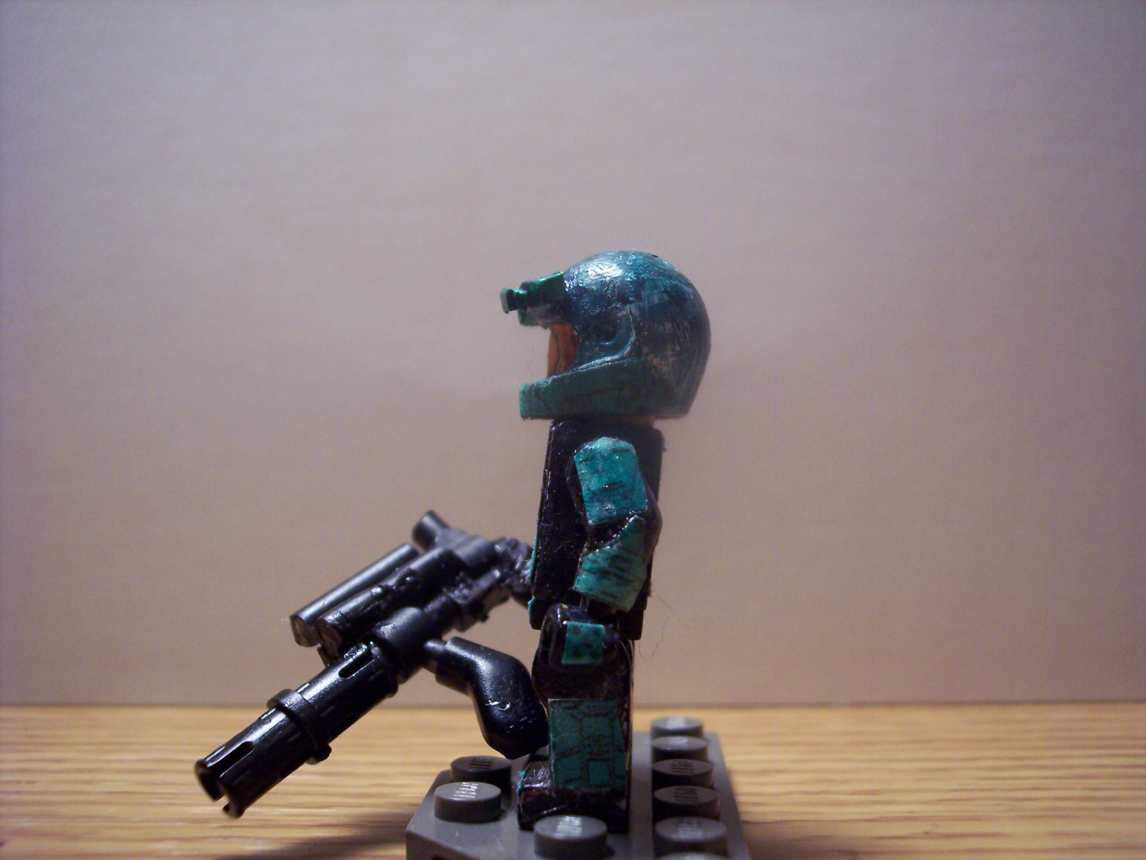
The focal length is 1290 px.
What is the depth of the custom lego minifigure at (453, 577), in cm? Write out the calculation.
Edge pixels: (612, 250), (616, 834)
Actual size: about 4.5 cm
Apparent size = sqrt((616 - 612)^2 + (834 - 250)^2) = 584 px
Depth = focal length * actual size / apparent size = 1290 * 4.5 / 584 = 9.9 cm
